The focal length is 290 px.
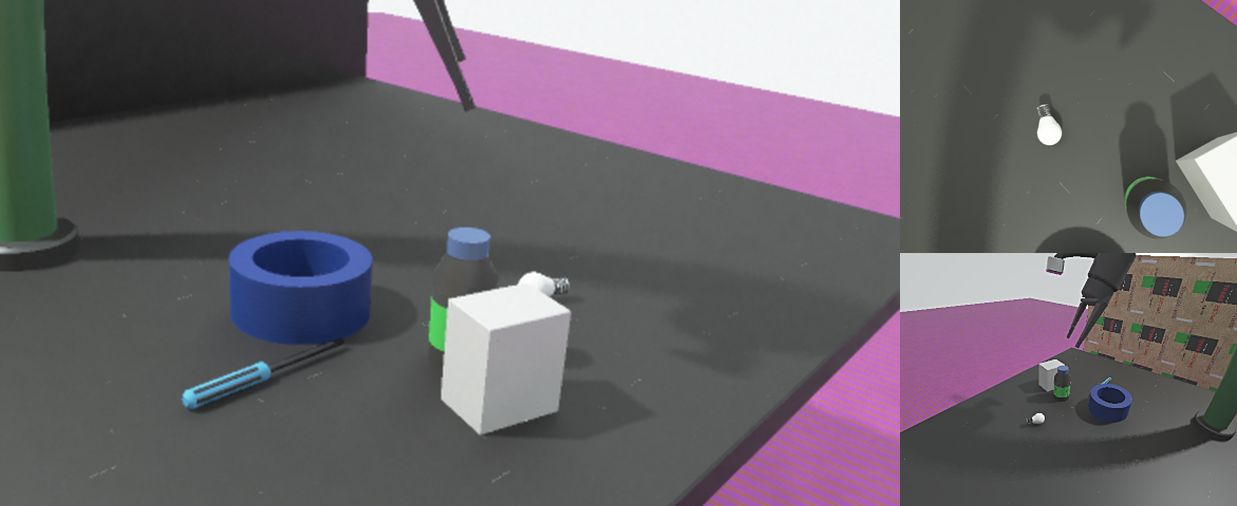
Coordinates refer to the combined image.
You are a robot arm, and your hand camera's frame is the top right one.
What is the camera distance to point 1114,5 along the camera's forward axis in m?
0.340

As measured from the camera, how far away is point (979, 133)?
34.5 centimetres

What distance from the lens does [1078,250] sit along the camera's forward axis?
310 millimetres

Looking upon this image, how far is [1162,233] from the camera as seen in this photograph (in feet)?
0.680

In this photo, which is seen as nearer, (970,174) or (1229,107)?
(1229,107)

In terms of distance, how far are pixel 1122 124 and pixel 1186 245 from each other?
138mm

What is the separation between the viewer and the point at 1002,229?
326 millimetres

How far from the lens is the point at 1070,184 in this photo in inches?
12.61

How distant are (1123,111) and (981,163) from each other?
0.565 ft

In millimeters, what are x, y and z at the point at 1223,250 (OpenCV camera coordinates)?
(152, 121, 288)

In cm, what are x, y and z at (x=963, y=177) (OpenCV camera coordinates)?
(-12.2, 5.9, 34.1)

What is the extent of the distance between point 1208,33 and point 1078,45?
141mm

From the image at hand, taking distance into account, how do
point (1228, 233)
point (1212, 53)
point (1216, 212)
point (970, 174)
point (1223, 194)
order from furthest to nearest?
point (970, 174), point (1212, 53), point (1228, 233), point (1216, 212), point (1223, 194)

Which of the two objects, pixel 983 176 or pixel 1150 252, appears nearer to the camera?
pixel 1150 252

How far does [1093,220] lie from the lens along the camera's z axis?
1.022ft

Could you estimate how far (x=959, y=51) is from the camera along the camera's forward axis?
36.4 cm

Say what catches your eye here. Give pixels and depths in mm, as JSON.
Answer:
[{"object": "bottle", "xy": [1154, 207], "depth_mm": 210}, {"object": "bulb", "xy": [1048, 127], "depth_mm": 307}, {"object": "block", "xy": [1214, 177], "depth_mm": 227}]

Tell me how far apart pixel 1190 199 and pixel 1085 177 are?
0.109 meters
